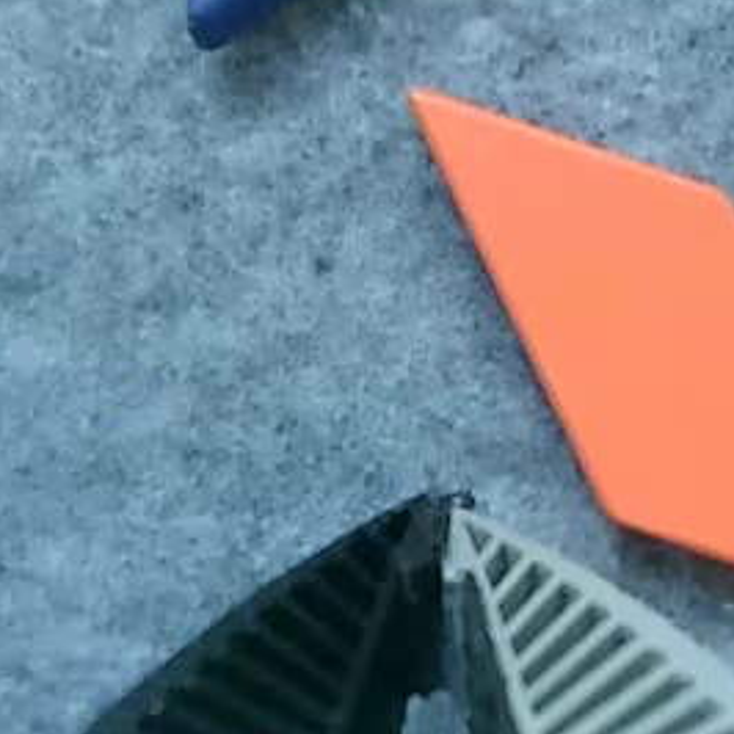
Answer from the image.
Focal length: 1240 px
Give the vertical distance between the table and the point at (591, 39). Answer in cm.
0.0
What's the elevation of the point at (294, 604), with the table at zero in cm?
2.5
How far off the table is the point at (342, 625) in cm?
2.5
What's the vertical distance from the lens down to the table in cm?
13.2
